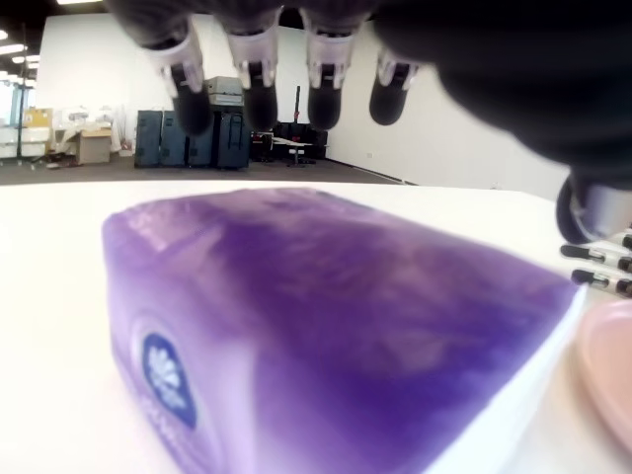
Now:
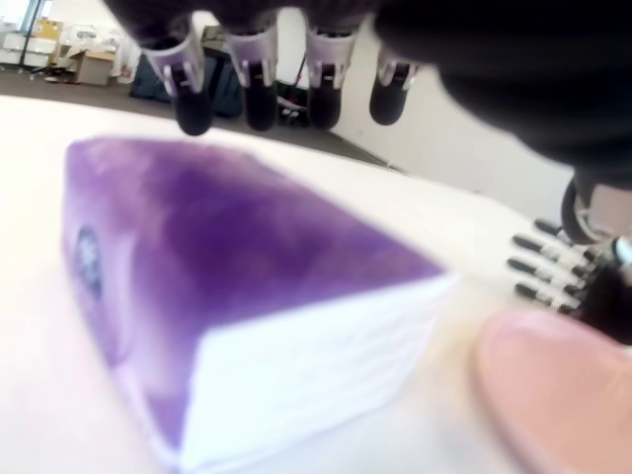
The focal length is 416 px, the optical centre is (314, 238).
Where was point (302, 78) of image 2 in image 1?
[301, 113]
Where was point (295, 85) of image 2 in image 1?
[295, 121]
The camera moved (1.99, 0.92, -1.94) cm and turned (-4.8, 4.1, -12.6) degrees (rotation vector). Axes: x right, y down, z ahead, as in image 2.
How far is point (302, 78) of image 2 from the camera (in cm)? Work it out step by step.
Match in image 1: (301, 113)
Lens distortion: too large to triangulate
Depth ≈ 591.9 cm
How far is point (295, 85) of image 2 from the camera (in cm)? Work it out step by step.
Match in image 1: (295, 121)
Lens distortion: too large to triangulate
Depth ≈ 590.4 cm
